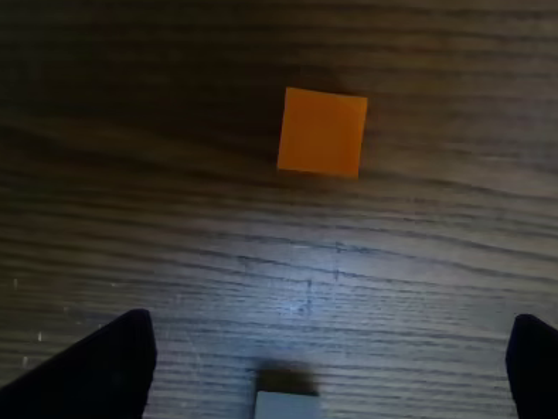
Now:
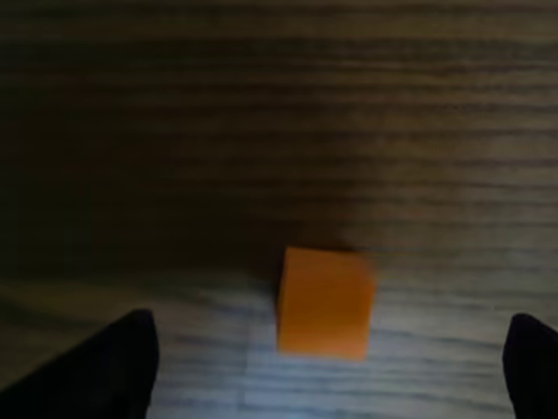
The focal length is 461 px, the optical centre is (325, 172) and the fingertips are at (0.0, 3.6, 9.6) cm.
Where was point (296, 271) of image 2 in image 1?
[294, 102]
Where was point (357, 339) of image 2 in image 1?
[350, 152]
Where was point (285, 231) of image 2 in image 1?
[286, 76]
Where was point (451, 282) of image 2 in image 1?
[440, 128]
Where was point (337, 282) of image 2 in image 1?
[331, 105]
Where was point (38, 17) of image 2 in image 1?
out of view
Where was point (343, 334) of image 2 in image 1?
[336, 154]
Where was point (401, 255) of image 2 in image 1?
[395, 98]
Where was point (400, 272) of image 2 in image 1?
[393, 118]
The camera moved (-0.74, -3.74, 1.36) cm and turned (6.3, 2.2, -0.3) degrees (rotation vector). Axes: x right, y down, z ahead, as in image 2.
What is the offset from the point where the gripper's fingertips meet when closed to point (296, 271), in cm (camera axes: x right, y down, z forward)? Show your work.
Match in image 1: (294, 102)
Lens distortion: small
Without the rotation = (294, 102) rotated by (-6.3, -2.2, 0.3) degrees = (277, 153)
Shift in y = 153 − 271 = -118 px
Pixels from centre = 153 − 172 = -19 px
Depth = (focal length × move down − pixels from centre × move ahead) / shift = (461 × (-3.74) − (-19) × 1.36) / (-118) = (-1724.14 − (-25.84)) / (-118) = -1698.3 / (-118) = 14.4 cm
Right of the camera = (x − centre x) × depth / focal length = (296 − 325) × 14.4 / 461 = -0.9 cm
Down from the camera = (y − centre y) × depth / focal length = (271 − 172) × 14.4 / 461 = 3.1 cm
From the fingertips = (right, down, depth) − fingertips = (-0.9, 3.1, 14.4) − (0.0, 3.6, 9.6) = (-0.9, -0.5, 4.8) cm
Would the fingertips close on that exact spot? no
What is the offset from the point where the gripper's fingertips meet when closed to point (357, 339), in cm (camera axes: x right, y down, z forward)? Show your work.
Match in image 1: (350, 152)
Lens distortion: small
Without the rotation = (350, 152) rotated by (-6.3, -2.2, 0.3) degrees = (332, 203)
Shift in y = 203 − 339 = -136 px
Pixels from centre = 203 − 172 = 31 px
Depth = (focal length × move down − pixels from centre × move ahead) / shift = (461 × (-3.74) − 31 × 1.36) / (-136) = (-1724.14 − 42.16) / (-136) = -1766.3 / (-136) = 13.0 cm
Right of the camera = (x − centre x) × depth / focal length = (357 − 325) × 13.0 / 461 = 0.9 cm
Down from the camera = (y − centre y) × depth / focal length = (339 − 172) × 13.0 / 461 = 4.7 cm
From the fingertips = (right, down, depth) − fingertips = (0.9, 4.7, 13.0) − (0.0, 3.6, 9.6) = (0.9, 1.1, 3.4) cm
Would the fingertips close on that exact spot? no
